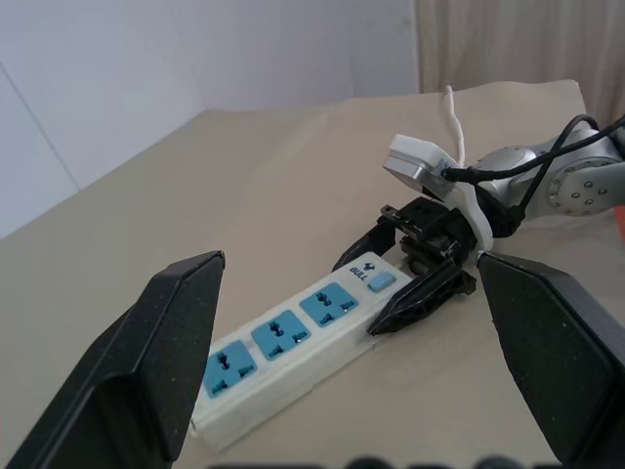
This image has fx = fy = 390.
closest to cam between pixel <118, 145> and pixel <223, 368>? Answer in a sentence.
Answer:
It's pixel <223, 368>.
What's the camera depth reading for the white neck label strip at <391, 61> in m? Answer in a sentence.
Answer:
No white neck label strip in view, so I can't say.
Which is closer to where the photo was taken from, the strip at <294, 346> or pixel <19, 202>? Tell me briefly.
Answer:
Closer: the strip at <294, 346>
